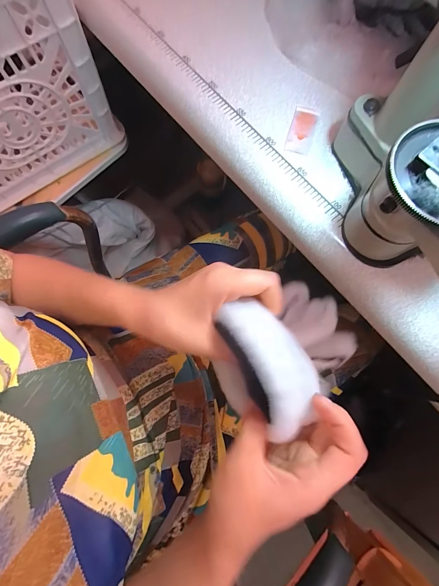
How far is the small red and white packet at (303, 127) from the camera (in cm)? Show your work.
Opposite edges: (308, 109), (295, 153)
Actual size ~ 5.0 cm
Size in the image = sqrt((308 - 295)**2 + (153 - 109)**2) = 46 px
Focal length ~ 280 px
Distance from the camera = focal length * actual size / size in the image = 280 * 5.0 / 46 = 30.4 cm
